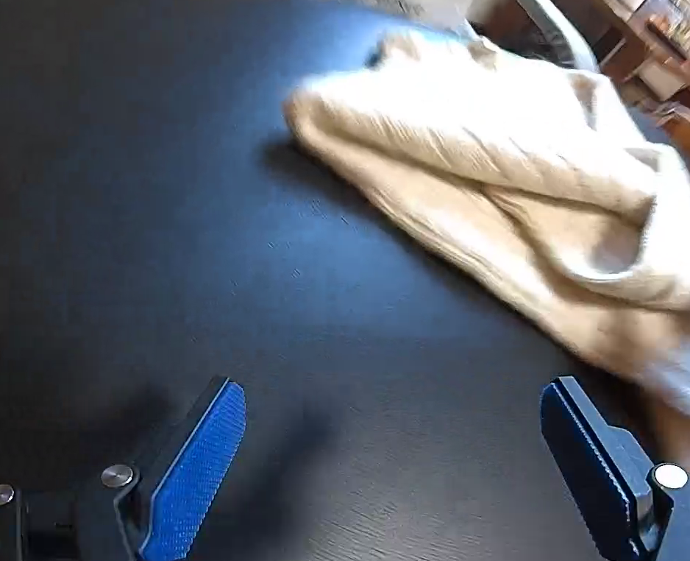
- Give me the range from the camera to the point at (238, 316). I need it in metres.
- about 0.221m
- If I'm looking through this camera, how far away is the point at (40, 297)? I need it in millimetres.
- about 189mm
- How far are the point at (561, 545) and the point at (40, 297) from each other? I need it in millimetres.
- about 314mm
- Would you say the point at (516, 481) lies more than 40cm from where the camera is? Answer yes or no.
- no
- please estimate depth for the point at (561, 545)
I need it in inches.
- about 8.3in
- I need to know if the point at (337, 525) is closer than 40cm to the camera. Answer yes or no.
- yes
